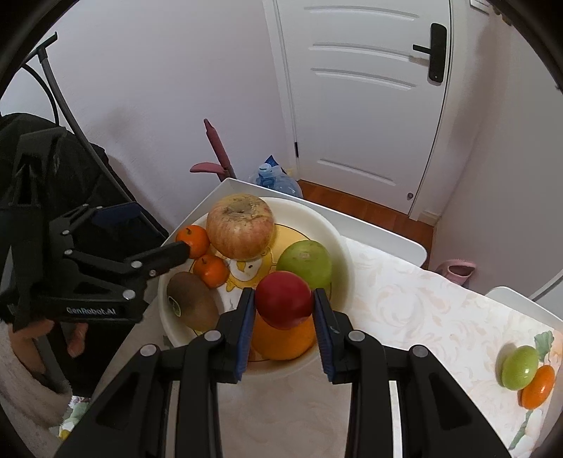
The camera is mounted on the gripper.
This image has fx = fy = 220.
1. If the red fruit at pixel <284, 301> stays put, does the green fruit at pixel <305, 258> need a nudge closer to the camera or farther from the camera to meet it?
closer
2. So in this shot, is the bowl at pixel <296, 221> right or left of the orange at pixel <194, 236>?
right
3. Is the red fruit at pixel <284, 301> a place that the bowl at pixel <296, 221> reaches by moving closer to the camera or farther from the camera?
closer
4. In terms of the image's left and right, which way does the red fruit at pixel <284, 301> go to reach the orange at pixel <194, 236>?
left
